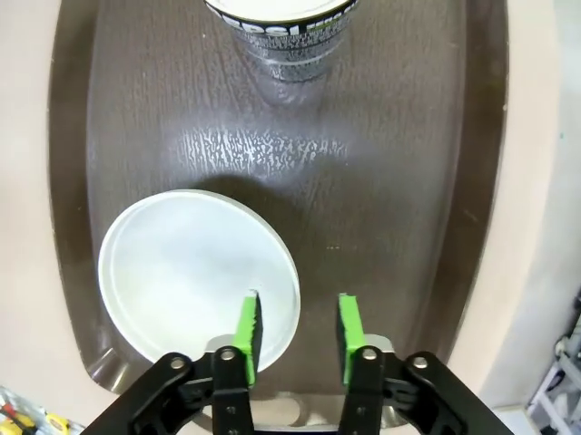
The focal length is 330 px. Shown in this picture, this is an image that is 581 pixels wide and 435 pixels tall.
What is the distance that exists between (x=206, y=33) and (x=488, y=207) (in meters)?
0.201

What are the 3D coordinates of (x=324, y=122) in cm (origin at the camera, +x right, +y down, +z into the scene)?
(2.0, -5.9, 18.6)

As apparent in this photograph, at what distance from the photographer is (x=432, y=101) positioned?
0.588ft

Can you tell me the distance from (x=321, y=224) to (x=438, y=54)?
0.131 metres

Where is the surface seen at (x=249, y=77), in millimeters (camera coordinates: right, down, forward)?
(-25, -86, 180)

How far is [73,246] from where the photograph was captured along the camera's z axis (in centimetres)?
20.5

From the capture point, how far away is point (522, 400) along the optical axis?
4.835 ft

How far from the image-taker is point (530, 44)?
0.539 ft

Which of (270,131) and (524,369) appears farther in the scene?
(524,369)

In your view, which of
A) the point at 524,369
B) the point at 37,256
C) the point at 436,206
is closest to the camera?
the point at 436,206

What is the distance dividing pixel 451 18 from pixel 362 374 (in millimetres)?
207

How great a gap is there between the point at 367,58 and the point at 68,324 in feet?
1.061

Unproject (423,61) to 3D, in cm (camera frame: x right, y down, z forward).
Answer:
(8.1, -9.9, 17.2)

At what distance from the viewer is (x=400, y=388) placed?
92 mm

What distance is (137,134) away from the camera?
0.193 metres

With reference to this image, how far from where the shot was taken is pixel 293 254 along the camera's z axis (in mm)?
210

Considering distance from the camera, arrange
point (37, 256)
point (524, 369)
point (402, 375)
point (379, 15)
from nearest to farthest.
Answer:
point (402, 375), point (379, 15), point (37, 256), point (524, 369)

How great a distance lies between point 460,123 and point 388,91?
0.051 meters

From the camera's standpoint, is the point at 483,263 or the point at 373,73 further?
the point at 483,263

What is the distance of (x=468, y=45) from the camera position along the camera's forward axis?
16.7 cm

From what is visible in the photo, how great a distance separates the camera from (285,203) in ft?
0.660

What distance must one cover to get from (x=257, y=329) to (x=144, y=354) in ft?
0.312
